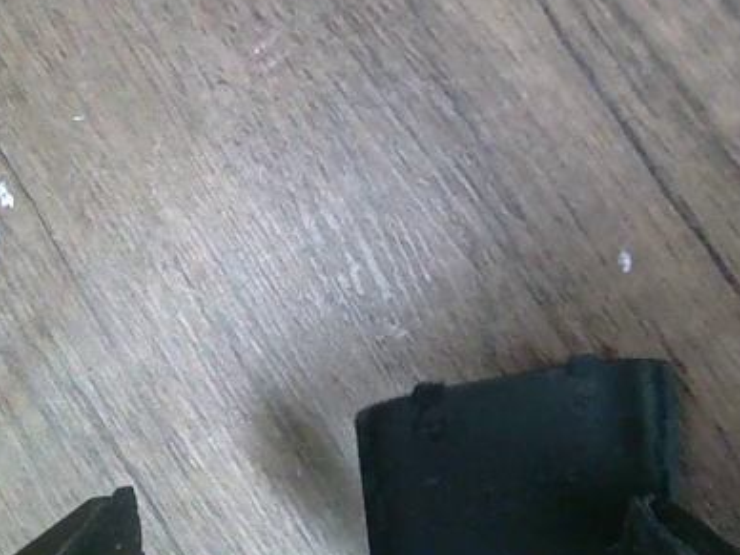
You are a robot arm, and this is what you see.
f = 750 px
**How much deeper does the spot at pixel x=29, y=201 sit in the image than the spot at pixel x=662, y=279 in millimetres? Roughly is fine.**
37

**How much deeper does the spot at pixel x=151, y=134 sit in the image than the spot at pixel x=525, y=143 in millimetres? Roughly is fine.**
21

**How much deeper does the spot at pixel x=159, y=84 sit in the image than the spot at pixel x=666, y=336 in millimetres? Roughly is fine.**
23

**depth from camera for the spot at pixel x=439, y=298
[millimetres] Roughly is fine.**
103

